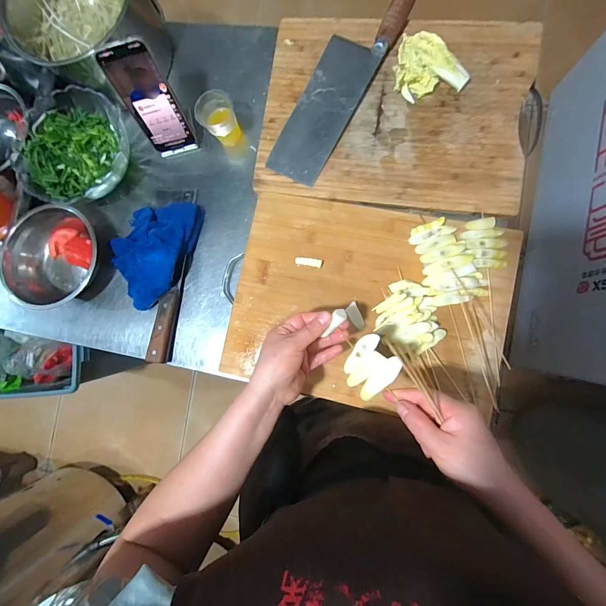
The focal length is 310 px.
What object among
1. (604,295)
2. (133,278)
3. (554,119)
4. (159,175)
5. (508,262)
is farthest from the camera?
(554,119)

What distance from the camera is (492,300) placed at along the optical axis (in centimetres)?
43.8

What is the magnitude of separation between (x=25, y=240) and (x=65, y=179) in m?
0.123

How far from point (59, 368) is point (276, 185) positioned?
0.914 m

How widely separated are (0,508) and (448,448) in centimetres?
167.3

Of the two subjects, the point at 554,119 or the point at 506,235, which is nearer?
the point at 506,235

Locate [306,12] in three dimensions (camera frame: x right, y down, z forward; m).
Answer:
(0.018, -1.613, 1.749)

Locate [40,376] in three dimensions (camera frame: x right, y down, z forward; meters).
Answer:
(-0.764, 0.214, 0.917)

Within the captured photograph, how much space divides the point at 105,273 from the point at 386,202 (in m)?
0.493

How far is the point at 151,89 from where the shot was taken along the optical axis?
47.1 cm

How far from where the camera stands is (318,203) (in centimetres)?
49.3

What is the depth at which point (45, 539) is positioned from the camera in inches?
48.75

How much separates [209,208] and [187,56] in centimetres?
29.5

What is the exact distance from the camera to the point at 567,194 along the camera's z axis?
1.013 m

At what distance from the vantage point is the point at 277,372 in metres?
0.357

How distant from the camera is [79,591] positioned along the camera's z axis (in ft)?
0.743

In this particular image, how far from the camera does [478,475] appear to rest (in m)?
0.280

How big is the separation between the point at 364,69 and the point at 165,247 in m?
0.415

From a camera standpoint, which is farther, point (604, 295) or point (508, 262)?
point (604, 295)

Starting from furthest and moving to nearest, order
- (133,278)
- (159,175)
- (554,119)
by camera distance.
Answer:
(554,119) → (159,175) → (133,278)

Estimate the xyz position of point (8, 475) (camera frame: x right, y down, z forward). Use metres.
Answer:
(-1.221, 0.717, 1.307)

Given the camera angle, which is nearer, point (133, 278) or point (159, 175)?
point (133, 278)

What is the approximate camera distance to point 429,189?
0.473 metres
